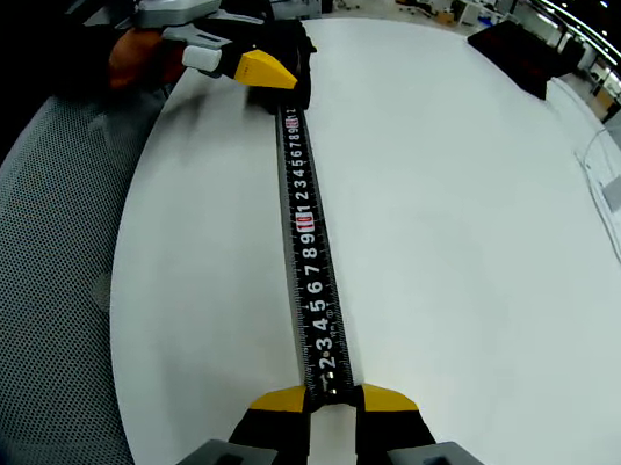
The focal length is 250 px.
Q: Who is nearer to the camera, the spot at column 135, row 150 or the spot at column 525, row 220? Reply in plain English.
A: Pretty sure it's the spot at column 525, row 220.
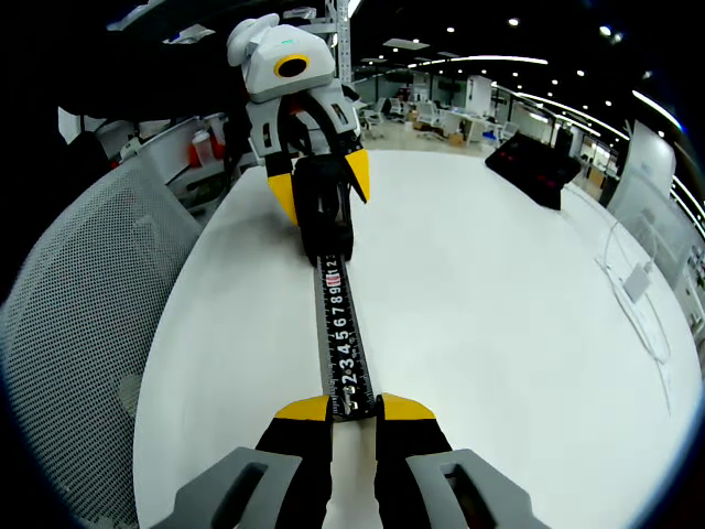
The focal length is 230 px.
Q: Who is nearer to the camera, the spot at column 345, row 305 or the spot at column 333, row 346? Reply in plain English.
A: Pretty sure it's the spot at column 333, row 346.
